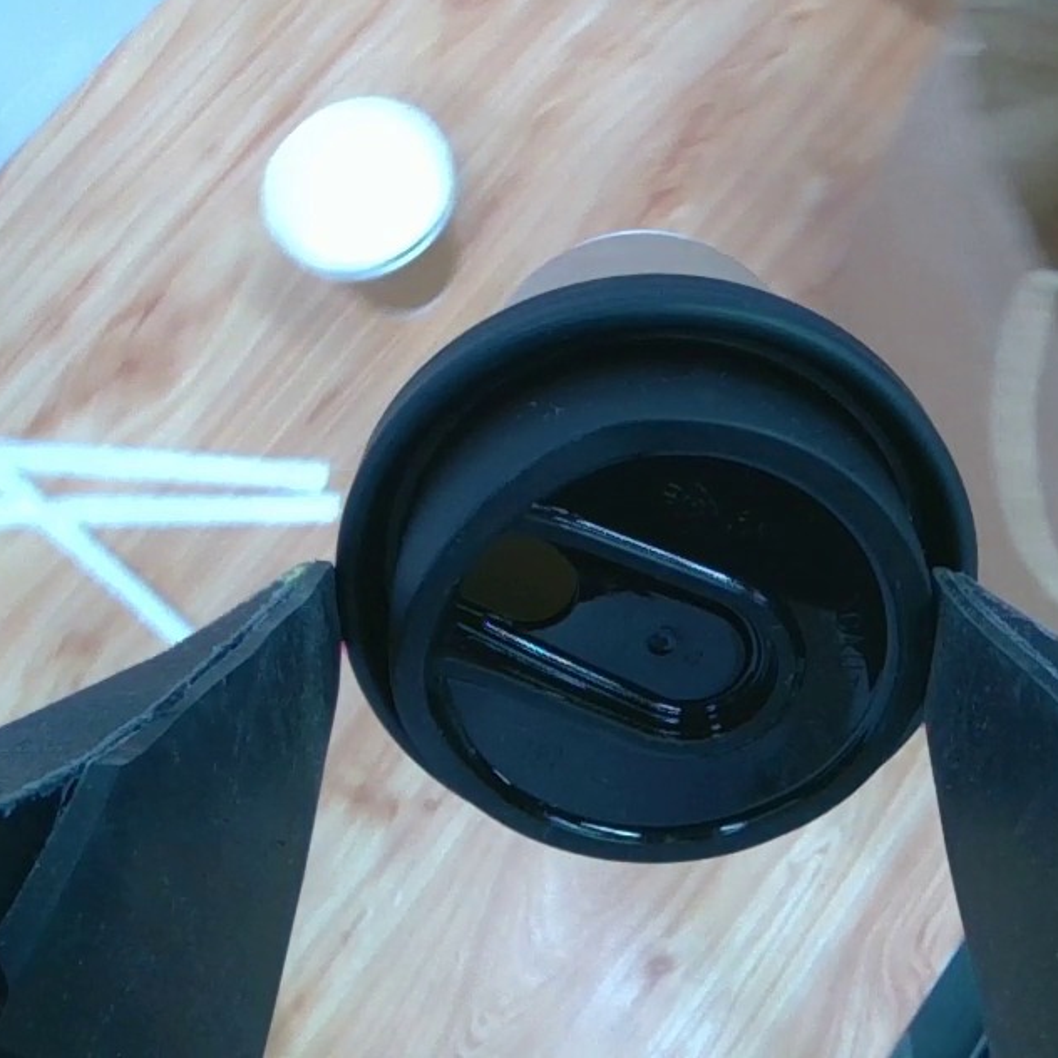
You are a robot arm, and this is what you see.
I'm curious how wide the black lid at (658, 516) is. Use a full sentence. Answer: A gripper closing on the black lid at (658, 516) needs an opening of about 76 millimetres.
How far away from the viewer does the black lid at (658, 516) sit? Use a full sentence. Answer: The camera is separated from the black lid at (658, 516) by 133 millimetres.
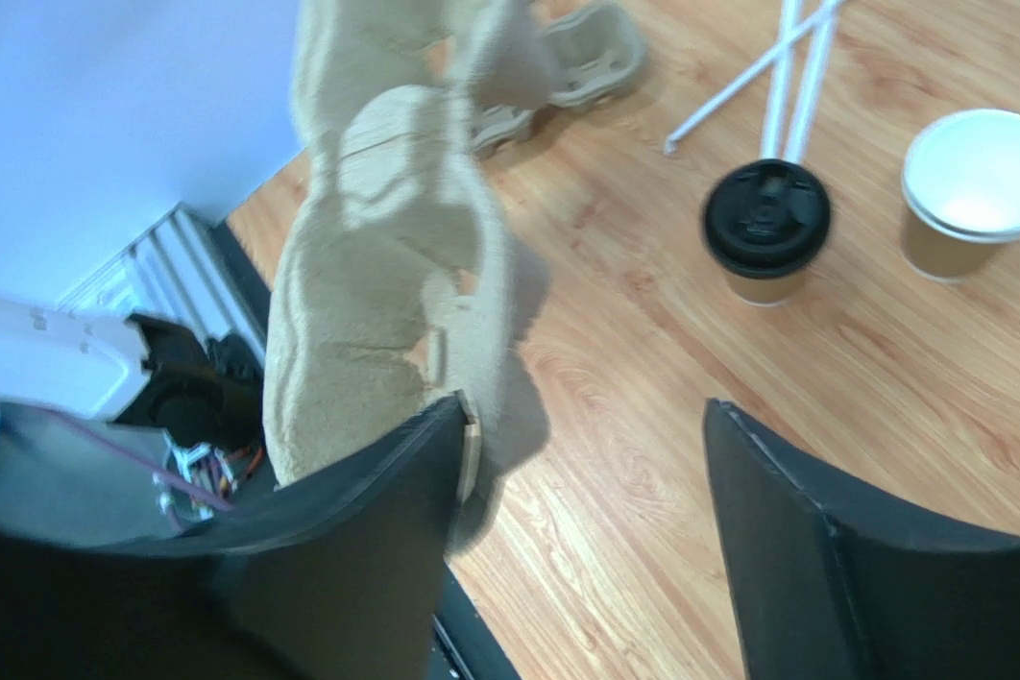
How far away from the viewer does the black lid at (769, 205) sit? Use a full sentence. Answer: The camera is separated from the black lid at (769, 205) by 417 millimetres.
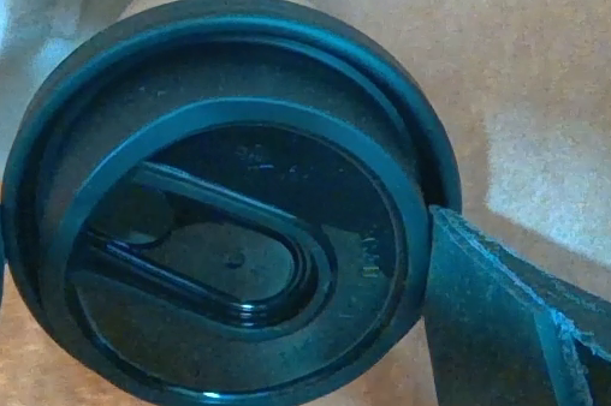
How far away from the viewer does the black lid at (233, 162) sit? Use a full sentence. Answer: The camera is separated from the black lid at (233, 162) by 132 millimetres.
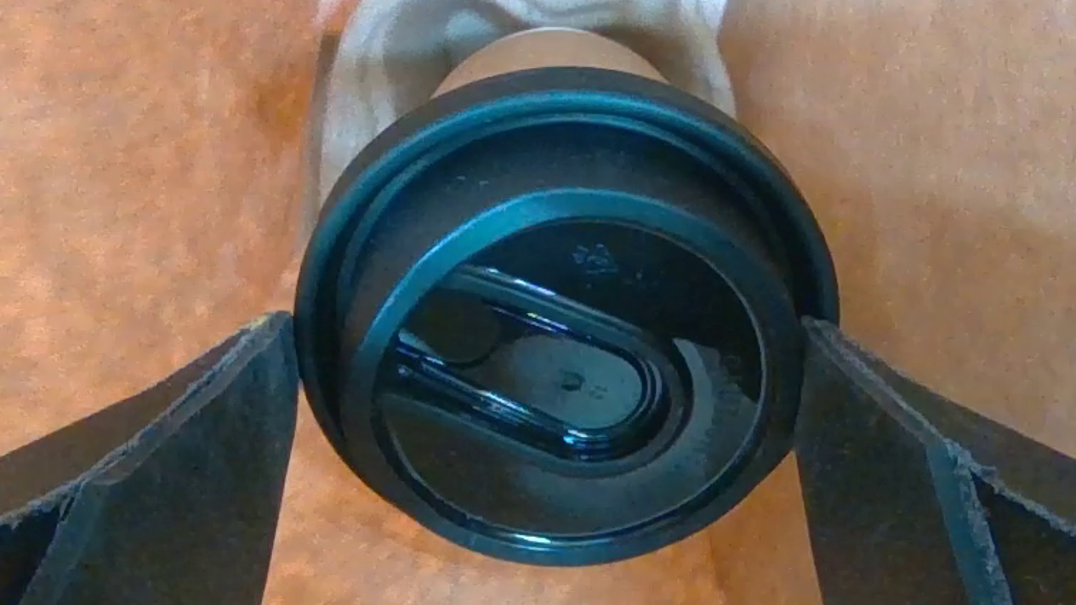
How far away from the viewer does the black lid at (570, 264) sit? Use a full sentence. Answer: The camera is separated from the black lid at (570, 264) by 132 millimetres.
